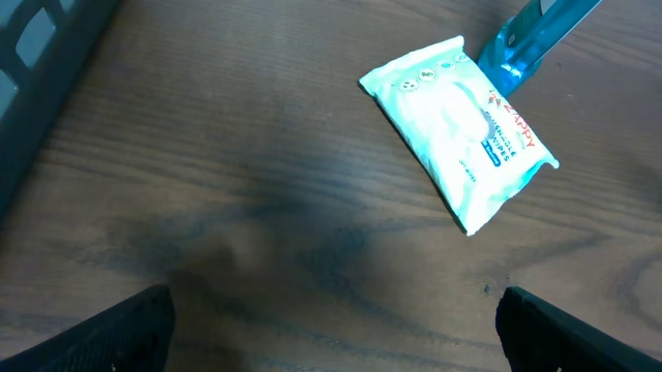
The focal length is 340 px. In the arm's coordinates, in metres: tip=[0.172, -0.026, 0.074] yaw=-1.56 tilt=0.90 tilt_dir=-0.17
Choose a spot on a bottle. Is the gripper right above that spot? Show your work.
Bottle: pixel (548, 19)
Where the gripper would land: (292, 320)
Error right in the image ≈ 0.142 m
Error up in the image ≈ 0.177 m
Image right, in the arm's axes = (cos(yaw), sin(yaw)) = (cos(-1.56), sin(-1.56)) = (0.011, -1.000)
Image up, in the arm's axes = (-sin(yaw), cos(yaw)) = (1.000, 0.011)
Move = error right × image right + error up × image up = 0.142 × (0.011, -1.000) + 0.177 × (1.000, 0.011) = (0.179, -0.140) m
Goal = tip + move = (0.172, -0.026) + (0.179, -0.140) = (0.351, -0.166) m
Length of the move = √(0.179² + (-0.140)²) = 0.227 m
Lined up (within 0.02 m)? 0.227 ≥ 0.02, so no
